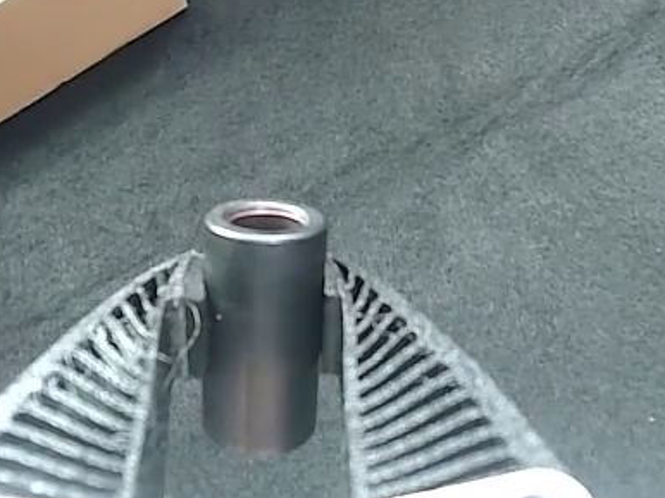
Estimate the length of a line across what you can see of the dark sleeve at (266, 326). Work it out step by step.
Real span ≈ 1.9 cm
Edges: (204, 320), (323, 333)
Span in pixels = √((323 - 204)² + (333 - 320)²) = 120 px
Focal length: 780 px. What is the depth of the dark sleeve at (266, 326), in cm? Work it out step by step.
Depth = focal length · real span / span in pixels = 780 · 1.9 / 120 = 12.3 cm
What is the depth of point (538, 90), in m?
0.225
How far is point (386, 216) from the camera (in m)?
0.218
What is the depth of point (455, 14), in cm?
25.0
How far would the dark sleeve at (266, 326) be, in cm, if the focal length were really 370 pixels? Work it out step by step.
Depth = focal length · real span / span in pixels = 370 · 1.9 / 120 = 5.9 cm
